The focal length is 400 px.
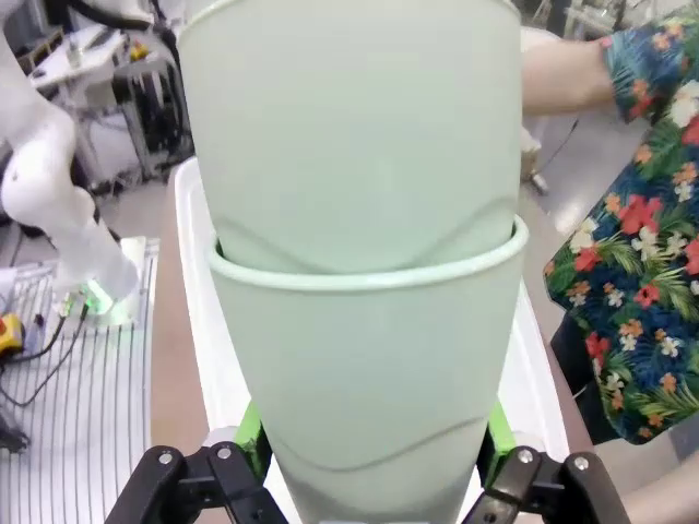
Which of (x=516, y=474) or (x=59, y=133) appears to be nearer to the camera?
(x=516, y=474)

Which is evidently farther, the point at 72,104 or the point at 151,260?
the point at 72,104

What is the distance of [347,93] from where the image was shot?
0.174ft

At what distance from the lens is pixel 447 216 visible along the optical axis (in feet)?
0.210

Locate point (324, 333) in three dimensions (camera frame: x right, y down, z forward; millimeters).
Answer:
(-4, 10, 68)

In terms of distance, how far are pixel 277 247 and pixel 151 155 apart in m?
2.525

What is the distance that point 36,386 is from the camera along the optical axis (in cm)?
60.7

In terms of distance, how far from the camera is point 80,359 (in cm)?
65.8

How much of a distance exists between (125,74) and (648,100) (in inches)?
85.66

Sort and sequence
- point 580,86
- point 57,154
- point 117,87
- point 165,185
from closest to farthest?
point 580,86, point 57,154, point 117,87, point 165,185

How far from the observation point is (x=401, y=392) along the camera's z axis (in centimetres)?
7.4

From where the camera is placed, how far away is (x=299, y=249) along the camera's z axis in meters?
0.066

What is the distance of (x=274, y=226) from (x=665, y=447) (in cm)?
196.4

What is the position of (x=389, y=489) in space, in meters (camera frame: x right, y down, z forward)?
(0.010, 0.055, 0.090)

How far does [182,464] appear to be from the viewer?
8.9 cm

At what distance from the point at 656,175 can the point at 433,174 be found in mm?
549

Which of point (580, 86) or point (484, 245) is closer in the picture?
point (484, 245)

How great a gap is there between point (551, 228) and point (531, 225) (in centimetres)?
12.9

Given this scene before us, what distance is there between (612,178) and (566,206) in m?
0.705

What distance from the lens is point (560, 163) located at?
2.459m

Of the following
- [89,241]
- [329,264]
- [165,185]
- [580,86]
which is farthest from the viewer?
[165,185]

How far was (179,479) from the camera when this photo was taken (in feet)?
0.283

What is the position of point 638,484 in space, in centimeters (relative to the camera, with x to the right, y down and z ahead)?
(116.8, 84.9, 112.0)
